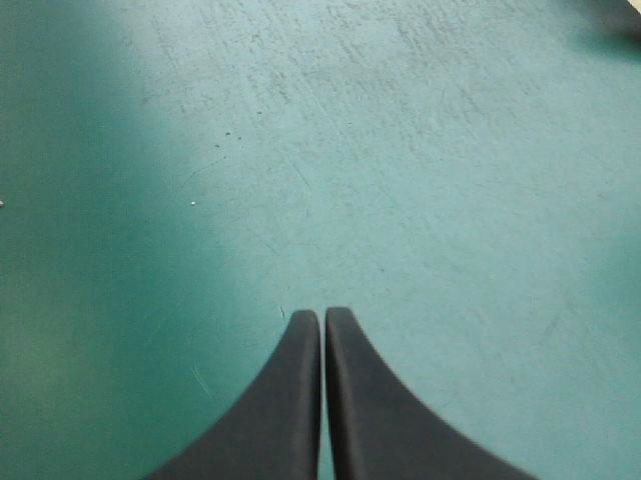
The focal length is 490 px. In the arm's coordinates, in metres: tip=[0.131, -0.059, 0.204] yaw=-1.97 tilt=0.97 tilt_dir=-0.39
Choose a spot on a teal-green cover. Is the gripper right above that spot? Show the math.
Teal-green cover: pixel (401, 150)
Going straight down, the gripper lands at: (330, 452)
Gap right in the image ≈ 0.057 m
Gap up in the image ≈ 0.190 m
Image right, in the arm's axes = (cos(yaw), sin(yaw)) = (cos(-1.97), sin(-1.97)) = (-0.389, -0.921)
Image up, in the arm's axes = (-sin(yaw), cos(yaw)) = (0.921, -0.389)
Move = gap right × image right + gap up × image up = 0.057 × (-0.389, -0.921) + 0.190 × (0.921, -0.389) = (0.153, -0.126) m
New position = tip + move = (0.131, -0.059) + (0.153, -0.126) = (0.284, -0.185) m
Distance to move = √(0.153² + (-0.126)²) = 0.198 m
Lined up (within 0.02 m)? 0.198 ≥ 0.02, so no
